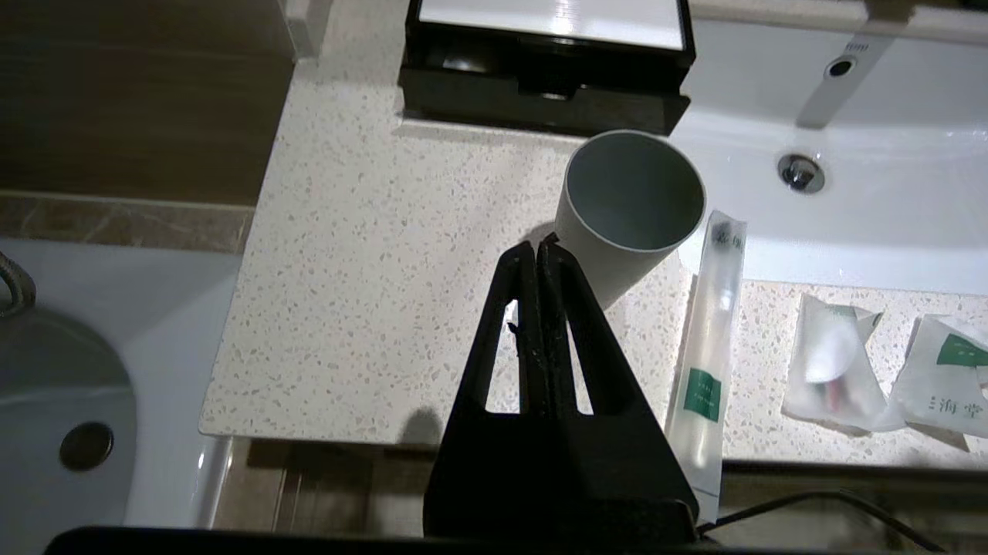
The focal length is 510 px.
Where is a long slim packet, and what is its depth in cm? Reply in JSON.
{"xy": [706, 362], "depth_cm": 33.3}
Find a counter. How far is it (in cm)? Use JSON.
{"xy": [370, 293], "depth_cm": 34.9}
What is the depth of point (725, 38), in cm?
52.4
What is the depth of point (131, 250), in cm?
59.1
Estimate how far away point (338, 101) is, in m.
0.411
